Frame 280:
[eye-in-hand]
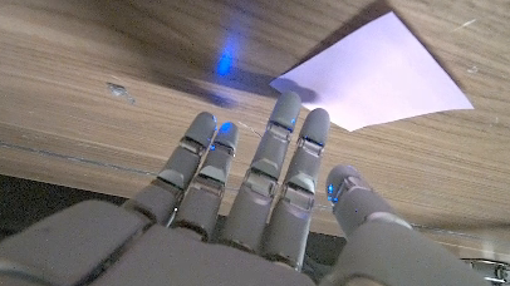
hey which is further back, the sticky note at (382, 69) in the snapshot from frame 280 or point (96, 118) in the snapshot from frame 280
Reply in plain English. Point (96, 118) in the snapshot from frame 280.
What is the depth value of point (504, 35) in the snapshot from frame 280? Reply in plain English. 11.3 cm from the camera.
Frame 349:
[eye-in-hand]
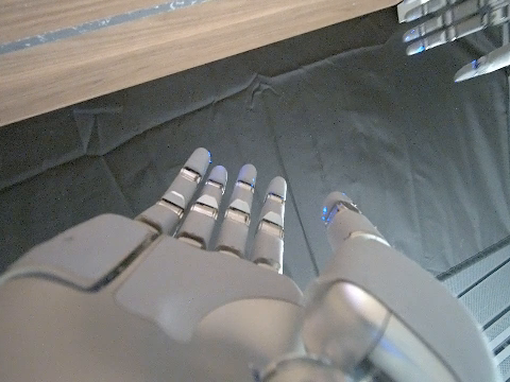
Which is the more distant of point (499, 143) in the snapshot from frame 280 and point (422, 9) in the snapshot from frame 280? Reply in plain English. Point (499, 143) in the snapshot from frame 280 lies farther out.
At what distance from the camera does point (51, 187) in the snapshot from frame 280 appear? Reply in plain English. Somewhere near 53.8 cm.
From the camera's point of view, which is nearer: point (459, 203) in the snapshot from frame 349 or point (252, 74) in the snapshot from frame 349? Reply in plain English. Point (252, 74) in the snapshot from frame 349, by the look of it.
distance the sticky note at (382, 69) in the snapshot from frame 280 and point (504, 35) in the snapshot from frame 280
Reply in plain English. Roughly 4.4 cm.
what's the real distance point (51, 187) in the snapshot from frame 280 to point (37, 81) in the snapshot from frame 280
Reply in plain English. roughly 42.8 cm
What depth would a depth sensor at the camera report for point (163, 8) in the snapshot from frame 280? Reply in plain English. Depth: 12.8 cm.
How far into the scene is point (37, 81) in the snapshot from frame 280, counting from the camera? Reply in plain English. I'd estimate 20.6 cm.
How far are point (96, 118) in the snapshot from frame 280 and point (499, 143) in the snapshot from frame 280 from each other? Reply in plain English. That's roughly 30.6 cm.
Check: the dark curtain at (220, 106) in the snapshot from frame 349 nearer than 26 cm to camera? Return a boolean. false
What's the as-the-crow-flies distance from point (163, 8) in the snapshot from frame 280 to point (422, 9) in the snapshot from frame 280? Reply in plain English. About 10.3 cm apart.
